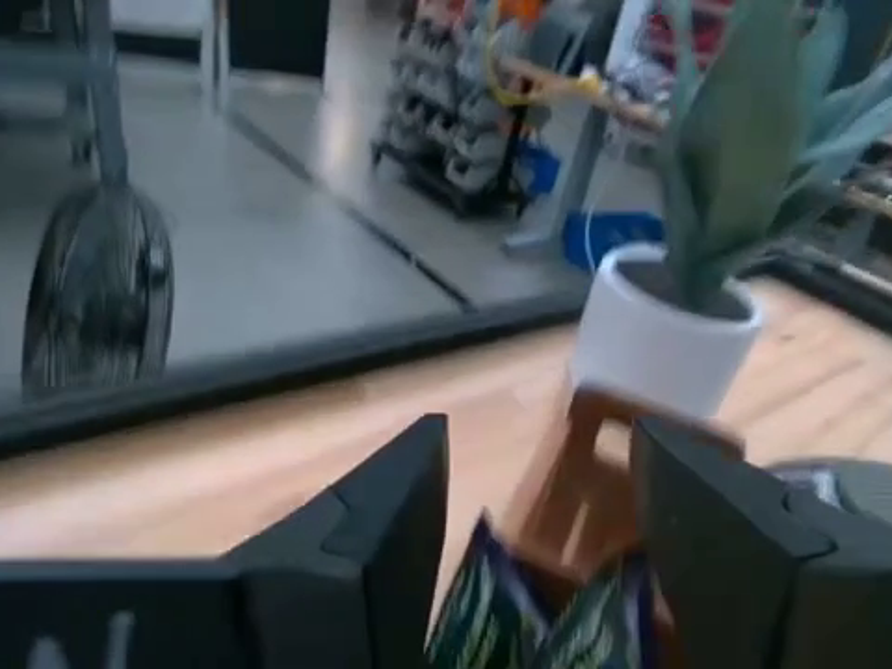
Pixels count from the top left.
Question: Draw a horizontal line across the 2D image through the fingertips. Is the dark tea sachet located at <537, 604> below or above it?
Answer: Below.

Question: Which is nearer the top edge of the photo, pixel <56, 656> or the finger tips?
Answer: The finger tips.

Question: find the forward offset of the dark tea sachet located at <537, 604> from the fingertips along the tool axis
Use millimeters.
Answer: About 24 mm.

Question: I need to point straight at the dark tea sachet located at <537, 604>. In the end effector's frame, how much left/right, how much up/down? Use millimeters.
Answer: 2 mm right, 60 mm down.

